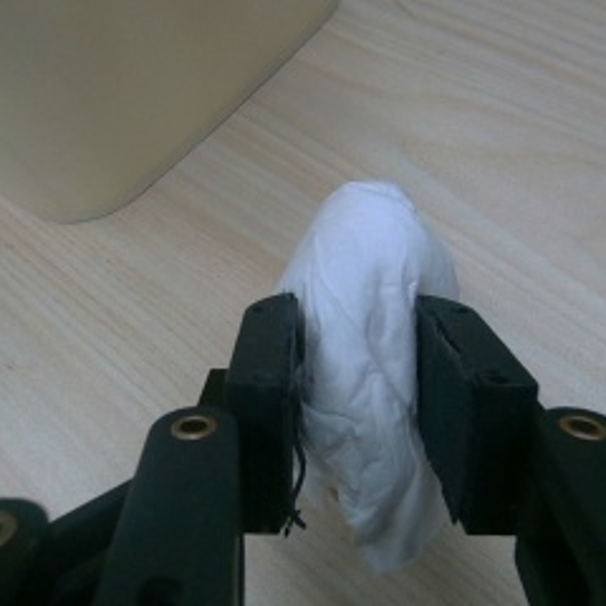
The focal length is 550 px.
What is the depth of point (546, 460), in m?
0.065
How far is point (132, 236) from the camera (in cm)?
15.8
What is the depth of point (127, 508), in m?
0.056
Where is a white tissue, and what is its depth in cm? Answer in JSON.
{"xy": [372, 258], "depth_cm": 9.9}
